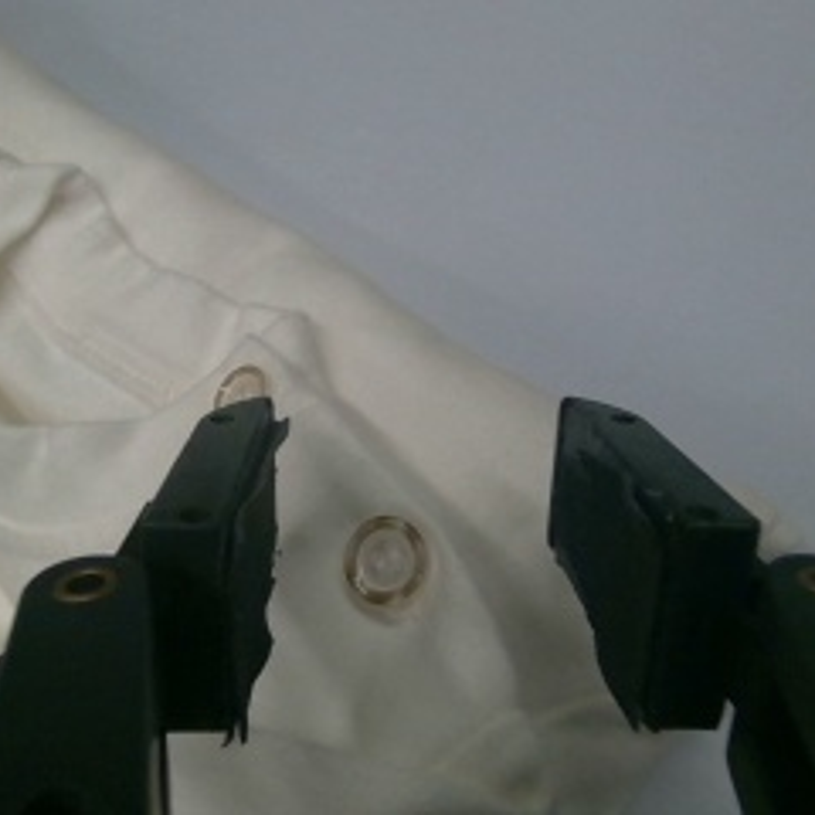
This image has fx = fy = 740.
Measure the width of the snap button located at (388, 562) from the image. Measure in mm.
13 millimetres or so.
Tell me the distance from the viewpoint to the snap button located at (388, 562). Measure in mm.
About 117 millimetres.
